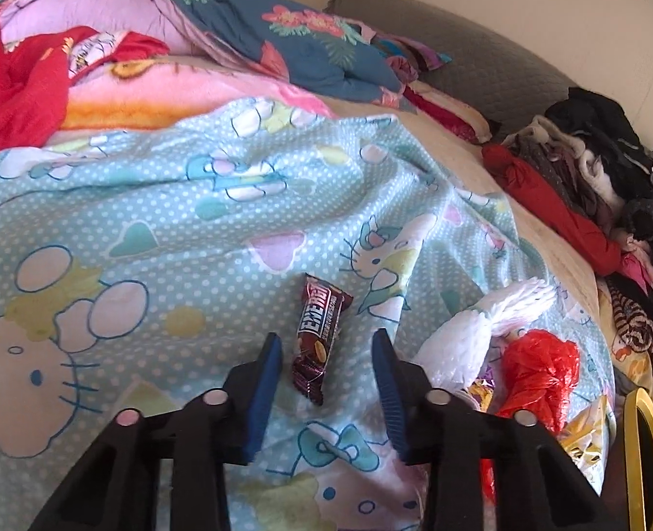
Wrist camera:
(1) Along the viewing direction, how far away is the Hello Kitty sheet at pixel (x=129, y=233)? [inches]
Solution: I'd estimate 5.6 inches.
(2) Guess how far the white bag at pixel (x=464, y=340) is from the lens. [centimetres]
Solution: Estimated at 14.3 centimetres.
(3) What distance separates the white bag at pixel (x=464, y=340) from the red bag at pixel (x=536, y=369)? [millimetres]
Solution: My estimate is 70 millimetres.
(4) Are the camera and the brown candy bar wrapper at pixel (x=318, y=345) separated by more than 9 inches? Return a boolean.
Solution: false
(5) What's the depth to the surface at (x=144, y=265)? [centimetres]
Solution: Close to 13.5 centimetres.
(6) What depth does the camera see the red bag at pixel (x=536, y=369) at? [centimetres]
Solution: The camera is 15.0 centimetres from the red bag at pixel (x=536, y=369).
